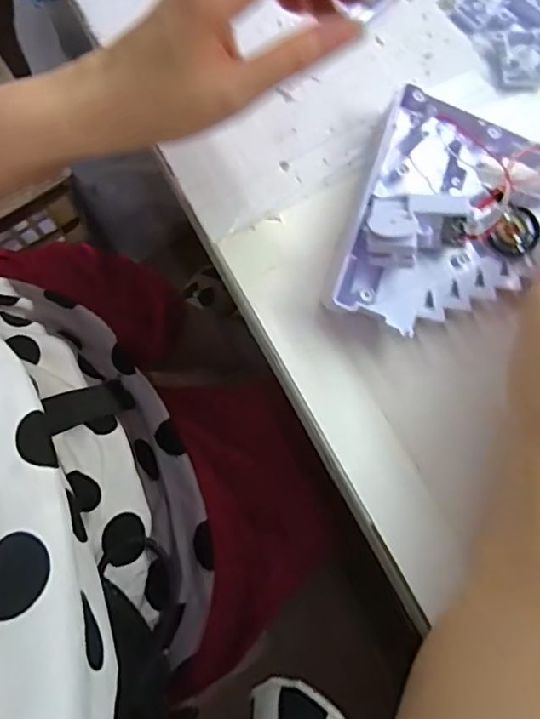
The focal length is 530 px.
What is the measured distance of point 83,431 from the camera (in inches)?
14.68

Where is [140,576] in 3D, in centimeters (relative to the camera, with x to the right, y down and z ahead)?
(-9.2, 13.8, 39.5)

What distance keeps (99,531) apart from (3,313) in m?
0.18

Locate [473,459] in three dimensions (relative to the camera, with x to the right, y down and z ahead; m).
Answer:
(0.087, 0.038, 0.285)

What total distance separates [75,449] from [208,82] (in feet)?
0.86

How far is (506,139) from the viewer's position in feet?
0.98

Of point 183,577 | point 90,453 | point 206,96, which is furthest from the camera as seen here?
point 183,577

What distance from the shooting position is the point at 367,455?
0.30 metres

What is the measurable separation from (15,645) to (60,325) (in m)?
0.27

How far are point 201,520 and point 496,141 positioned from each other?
33.8 centimetres

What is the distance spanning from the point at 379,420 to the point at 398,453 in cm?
1.6

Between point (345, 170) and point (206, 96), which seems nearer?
point (206, 96)

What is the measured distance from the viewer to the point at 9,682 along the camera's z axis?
21.8 centimetres

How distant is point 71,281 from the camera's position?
0.49 meters

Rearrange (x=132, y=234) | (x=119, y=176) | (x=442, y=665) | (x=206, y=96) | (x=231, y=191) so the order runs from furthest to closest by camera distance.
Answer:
(x=132, y=234) → (x=119, y=176) → (x=231, y=191) → (x=442, y=665) → (x=206, y=96)

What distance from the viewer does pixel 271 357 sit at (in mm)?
304

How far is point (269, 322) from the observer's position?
0.30 m

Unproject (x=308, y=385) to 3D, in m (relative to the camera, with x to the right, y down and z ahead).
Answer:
(0.017, 0.009, 0.304)

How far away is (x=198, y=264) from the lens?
1.01 meters

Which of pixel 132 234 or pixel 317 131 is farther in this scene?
pixel 132 234

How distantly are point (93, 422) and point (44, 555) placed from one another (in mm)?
139

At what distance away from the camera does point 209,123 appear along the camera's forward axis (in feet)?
0.74

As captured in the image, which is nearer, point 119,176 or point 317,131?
point 317,131
